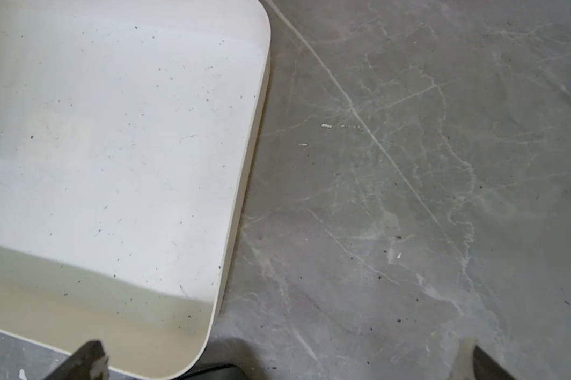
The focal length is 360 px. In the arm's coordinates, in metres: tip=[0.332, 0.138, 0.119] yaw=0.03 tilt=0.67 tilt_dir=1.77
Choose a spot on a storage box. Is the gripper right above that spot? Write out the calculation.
Storage box: at (82, 144)
Spot straight below the gripper: (294, 291)
Offset right in the picture ~ -0.138 m
Offset up in the picture ~ 0.082 m
Picture right, in the arm's axes = (cos(yaw), sin(yaw)) = (cos(0.03), sin(0.03)) = (1.000, 0.030)
Picture up, in the arm's axes = (-sin(yaw), cos(yaw)) = (-0.030, 1.000)
Move = offset right * picture right + offset up * picture up = -0.138 * (1.000, 0.030) + 0.082 * (-0.030, 1.000) = (-0.140, 0.078) m
Target = tip + move = (0.332, 0.138) + (-0.140, 0.078) = (0.192, 0.216) m
Distance to move = sqrt((-0.140)**2 + 0.078**2) = 0.160 m
Lined up (within 0.02 m)? 0.160 >= 0.02, so no
